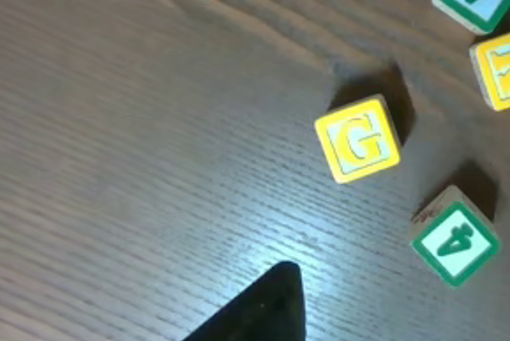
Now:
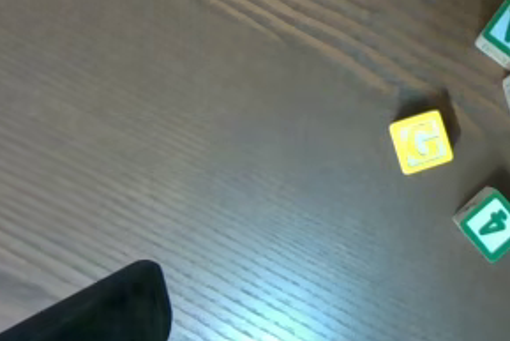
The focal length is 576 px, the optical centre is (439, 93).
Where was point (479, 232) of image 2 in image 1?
[437, 252]
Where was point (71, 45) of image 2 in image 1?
out of view
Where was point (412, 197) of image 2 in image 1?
[357, 200]
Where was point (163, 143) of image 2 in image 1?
[40, 145]
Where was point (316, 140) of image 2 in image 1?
[232, 134]
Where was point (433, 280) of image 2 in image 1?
[388, 298]
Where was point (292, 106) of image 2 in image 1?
[197, 93]
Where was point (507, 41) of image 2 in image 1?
[469, 2]
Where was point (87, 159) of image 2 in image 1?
out of view
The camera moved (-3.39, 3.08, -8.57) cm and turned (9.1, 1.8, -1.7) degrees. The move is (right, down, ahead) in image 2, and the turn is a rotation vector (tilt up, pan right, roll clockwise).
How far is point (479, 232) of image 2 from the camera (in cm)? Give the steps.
In image 1: (437, 252)
Lens distortion: small
With the camera's turn undone = (437, 252) rotated by (-9.1, -1.8, 1.7) degrees = (412, 356)
Disparity in y = 356 - 232 = 124 px
Pixels from centre = 356 - 93 = 263 px
Depth = (focal length * move down - pixels from centre * move ahead) / disparity = (576 * 3.08 - 263 * (-8.57)) / 124 = (1774.08 - (-2253.91)) / 124 = 4027.99 / 124 = 32.5 cm
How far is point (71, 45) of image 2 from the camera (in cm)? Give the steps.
In image 1: out of view, so can't triangulate
Depth ~ 34.5 cm
